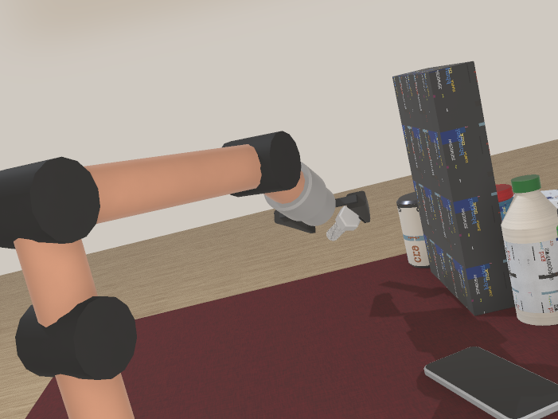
What distance separates the bolt at (343, 223) from the camera?

36.0 in

If I'm looking through this camera, how far away is the phone at (499, 386)?

23.6 in

Depth estimate for the box at (455, 184), please.

29.8 in

